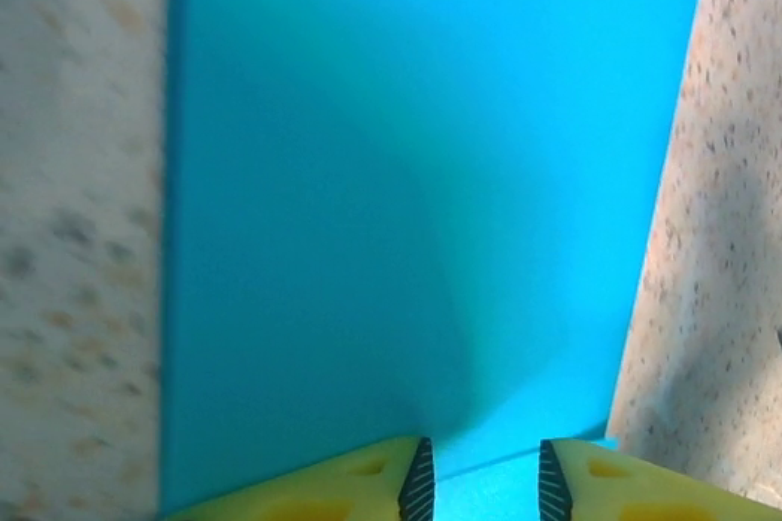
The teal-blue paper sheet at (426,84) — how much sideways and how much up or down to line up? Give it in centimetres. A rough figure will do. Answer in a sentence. Along its own axes, the gripper should go toward the teal-blue paper sheet at (426,84) by 1 cm to the left and 6 cm up.
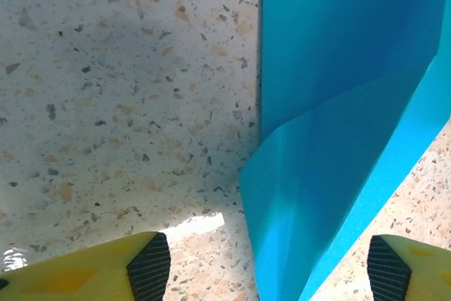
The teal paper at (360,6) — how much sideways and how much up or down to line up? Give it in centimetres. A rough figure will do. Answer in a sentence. Along its own axes, the gripper should go toward the teal paper at (360,6) by 3 cm to the right and 6 cm up.
